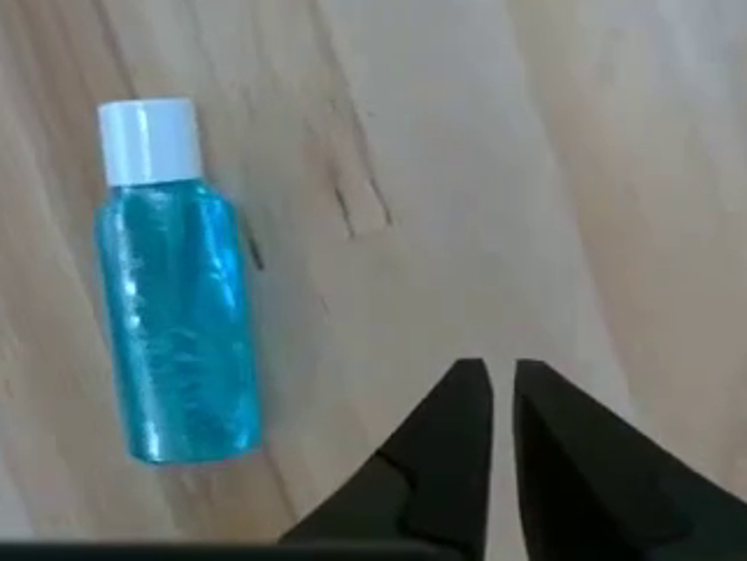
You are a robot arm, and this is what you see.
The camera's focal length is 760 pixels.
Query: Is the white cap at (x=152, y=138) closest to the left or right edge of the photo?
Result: Left
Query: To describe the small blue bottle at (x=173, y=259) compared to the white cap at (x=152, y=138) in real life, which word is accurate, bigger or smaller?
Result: Bigger
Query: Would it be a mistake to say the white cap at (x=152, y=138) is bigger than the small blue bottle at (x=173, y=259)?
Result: Yes
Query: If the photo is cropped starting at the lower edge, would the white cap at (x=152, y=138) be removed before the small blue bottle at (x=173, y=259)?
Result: No
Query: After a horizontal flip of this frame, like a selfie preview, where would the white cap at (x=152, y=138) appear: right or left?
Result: Right
